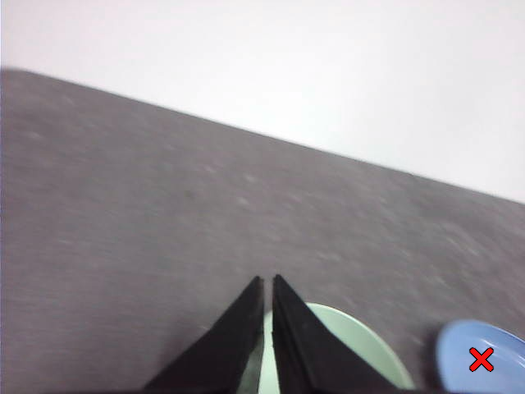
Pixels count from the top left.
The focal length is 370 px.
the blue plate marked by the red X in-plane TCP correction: 9 in to the right, 10 in down
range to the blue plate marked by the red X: 17 in
